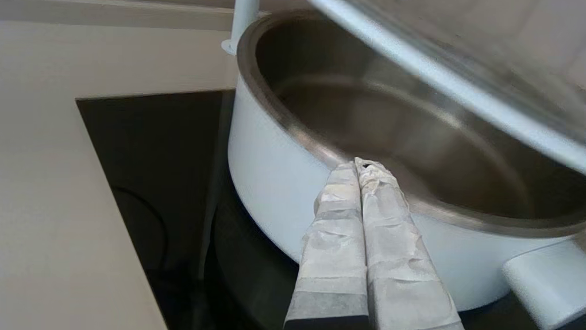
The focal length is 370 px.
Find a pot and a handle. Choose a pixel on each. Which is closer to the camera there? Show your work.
Pot: at (333, 107), depth ~ 43.3 cm
Handle: at (560, 283), depth ~ 20.8 cm
Depths: 20.8 < 43.3
Answer: handle
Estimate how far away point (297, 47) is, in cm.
39.3
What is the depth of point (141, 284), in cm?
23.2
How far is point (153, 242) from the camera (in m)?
0.256
